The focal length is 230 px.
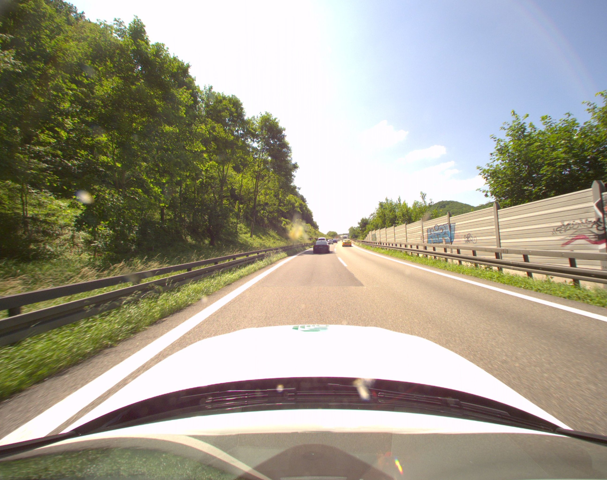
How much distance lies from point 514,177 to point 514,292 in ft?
25.9

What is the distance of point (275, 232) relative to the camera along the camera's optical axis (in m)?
44.6

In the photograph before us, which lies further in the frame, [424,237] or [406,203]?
[406,203]

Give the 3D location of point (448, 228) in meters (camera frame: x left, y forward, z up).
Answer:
(-9.47, 15.32, 0.70)

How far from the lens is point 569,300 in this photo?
5.66 meters

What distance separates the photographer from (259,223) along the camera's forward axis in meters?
44.7

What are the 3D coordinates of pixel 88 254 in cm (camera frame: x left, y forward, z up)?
(1321, 1366, -96)

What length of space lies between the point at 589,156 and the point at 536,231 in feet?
13.9

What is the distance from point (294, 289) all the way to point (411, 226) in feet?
59.5

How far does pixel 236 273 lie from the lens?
9191 millimetres

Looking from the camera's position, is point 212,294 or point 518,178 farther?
point 518,178

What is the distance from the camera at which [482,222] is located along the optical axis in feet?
39.6

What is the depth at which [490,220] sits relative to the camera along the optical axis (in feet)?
37.7

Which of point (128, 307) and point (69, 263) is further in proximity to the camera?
point (69, 263)

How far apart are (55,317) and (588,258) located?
11.3 meters

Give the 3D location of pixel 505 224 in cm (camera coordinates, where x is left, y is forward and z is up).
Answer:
(-922, 1062, 63)

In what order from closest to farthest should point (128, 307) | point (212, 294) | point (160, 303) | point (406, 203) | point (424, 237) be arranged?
point (128, 307), point (160, 303), point (212, 294), point (424, 237), point (406, 203)

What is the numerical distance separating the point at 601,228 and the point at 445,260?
6.51 meters

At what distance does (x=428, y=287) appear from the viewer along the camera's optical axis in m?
7.33

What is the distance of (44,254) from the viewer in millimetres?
9657

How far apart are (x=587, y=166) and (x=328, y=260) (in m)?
13.4

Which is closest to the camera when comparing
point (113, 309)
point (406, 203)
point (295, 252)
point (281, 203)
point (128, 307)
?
point (113, 309)

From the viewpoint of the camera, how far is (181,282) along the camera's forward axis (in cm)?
605
